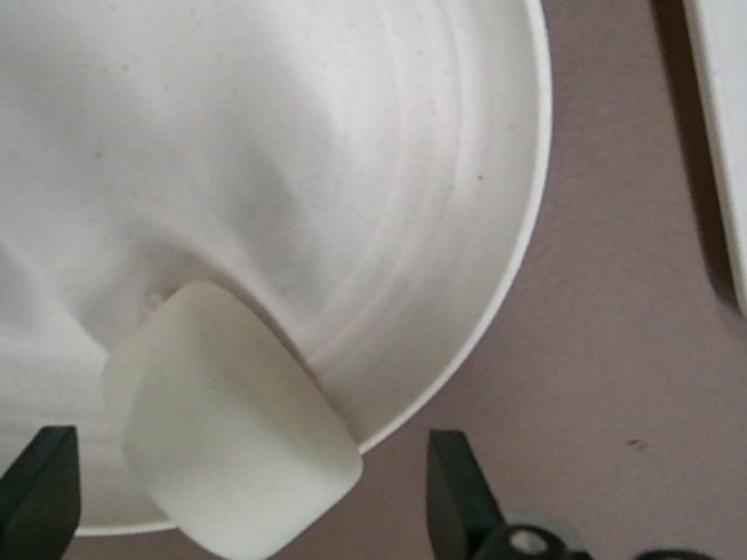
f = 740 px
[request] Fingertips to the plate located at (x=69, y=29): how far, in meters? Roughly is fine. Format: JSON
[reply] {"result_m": 0.11}
